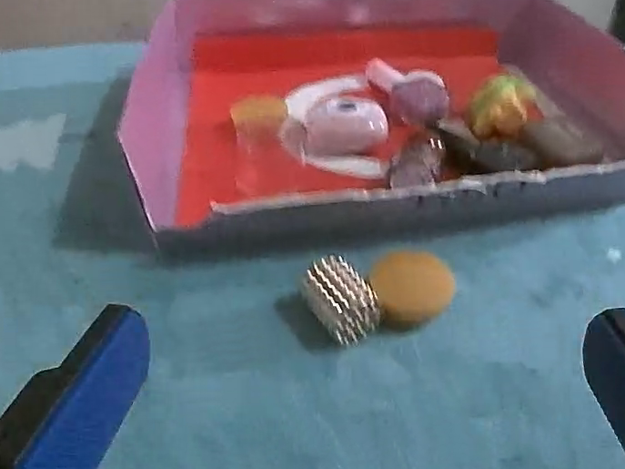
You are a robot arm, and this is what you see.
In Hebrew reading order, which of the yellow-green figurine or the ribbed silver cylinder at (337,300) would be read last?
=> the ribbed silver cylinder
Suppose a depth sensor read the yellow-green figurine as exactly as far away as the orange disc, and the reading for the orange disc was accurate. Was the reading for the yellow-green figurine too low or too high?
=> too low
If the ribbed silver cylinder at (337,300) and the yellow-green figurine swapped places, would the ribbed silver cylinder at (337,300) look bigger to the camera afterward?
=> no
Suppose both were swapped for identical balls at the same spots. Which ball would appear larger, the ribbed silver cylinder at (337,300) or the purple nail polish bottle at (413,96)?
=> the ribbed silver cylinder
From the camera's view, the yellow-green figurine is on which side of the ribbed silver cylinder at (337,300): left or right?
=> right
